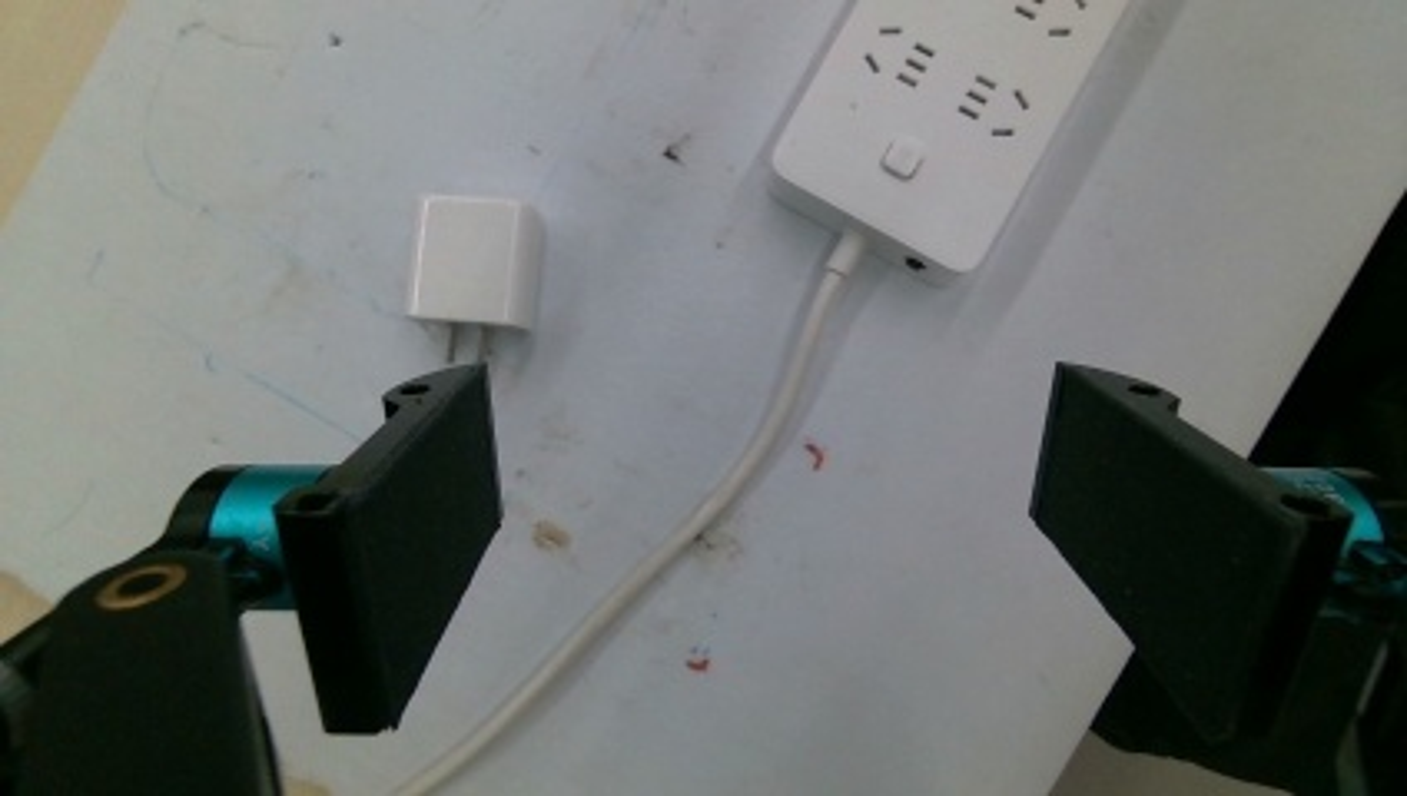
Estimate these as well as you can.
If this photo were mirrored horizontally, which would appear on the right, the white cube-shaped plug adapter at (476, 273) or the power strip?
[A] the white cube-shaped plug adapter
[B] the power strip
A

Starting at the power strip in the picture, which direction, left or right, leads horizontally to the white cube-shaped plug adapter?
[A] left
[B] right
A

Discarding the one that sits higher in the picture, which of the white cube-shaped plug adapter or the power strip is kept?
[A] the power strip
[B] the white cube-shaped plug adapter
B

